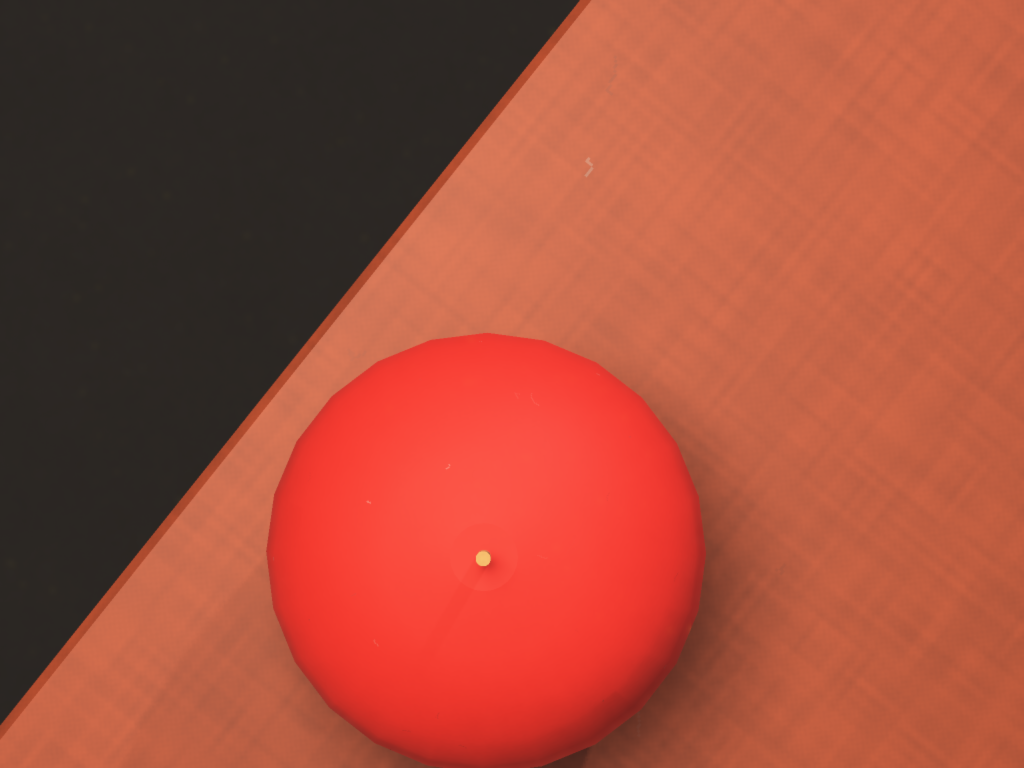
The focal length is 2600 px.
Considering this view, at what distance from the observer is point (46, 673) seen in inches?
20.58

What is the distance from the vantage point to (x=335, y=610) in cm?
45.6

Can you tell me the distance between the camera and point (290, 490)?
469mm

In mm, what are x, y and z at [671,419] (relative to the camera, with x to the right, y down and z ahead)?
(32, 7, 523)

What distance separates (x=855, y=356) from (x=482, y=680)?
0.388 feet

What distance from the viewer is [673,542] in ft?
1.518

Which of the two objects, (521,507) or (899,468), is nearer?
(521,507)

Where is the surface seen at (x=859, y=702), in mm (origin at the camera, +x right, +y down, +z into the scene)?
(70, 64, 521)

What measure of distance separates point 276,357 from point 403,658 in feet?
2.960

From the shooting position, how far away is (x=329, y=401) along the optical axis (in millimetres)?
480

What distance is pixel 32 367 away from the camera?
4.417 feet

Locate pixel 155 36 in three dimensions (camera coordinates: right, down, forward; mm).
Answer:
(-185, -181, 1353)

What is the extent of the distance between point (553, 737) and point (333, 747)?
0.238 ft

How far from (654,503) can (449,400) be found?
0.041 meters

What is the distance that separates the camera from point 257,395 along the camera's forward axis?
1.346 m

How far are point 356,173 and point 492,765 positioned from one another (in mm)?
901

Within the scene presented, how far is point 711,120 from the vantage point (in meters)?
0.526

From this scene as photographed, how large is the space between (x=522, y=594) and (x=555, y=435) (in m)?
0.029

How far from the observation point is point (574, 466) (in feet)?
1.487

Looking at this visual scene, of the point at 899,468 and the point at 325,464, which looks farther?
the point at 899,468
